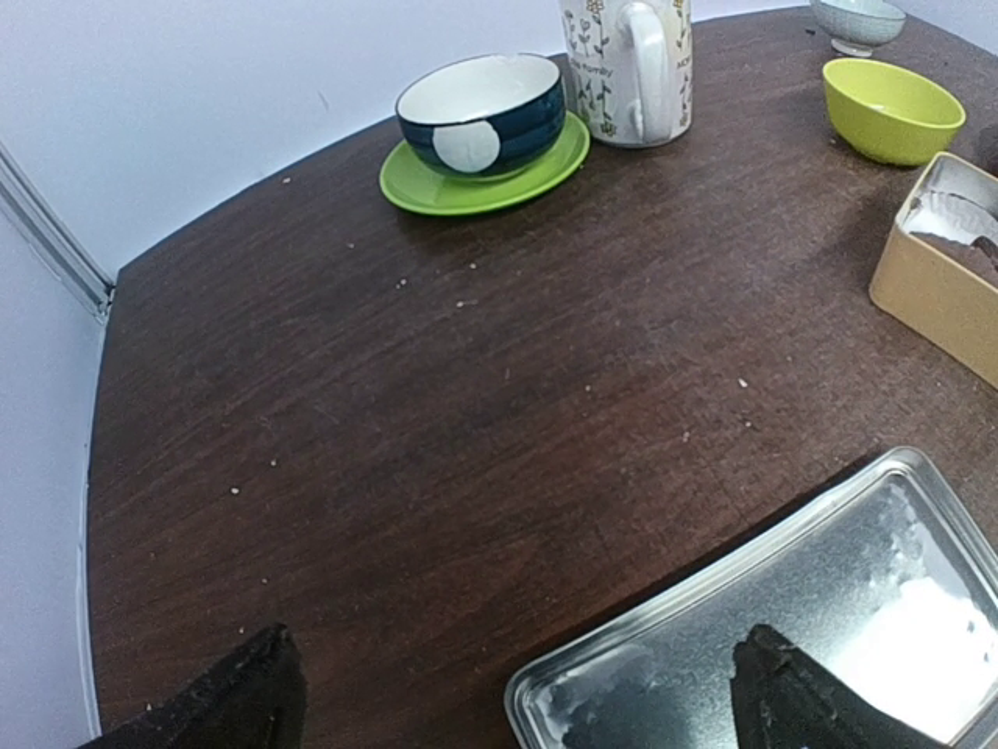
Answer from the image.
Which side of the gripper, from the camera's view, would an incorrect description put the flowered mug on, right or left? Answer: Left
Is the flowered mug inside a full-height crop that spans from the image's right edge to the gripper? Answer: Yes
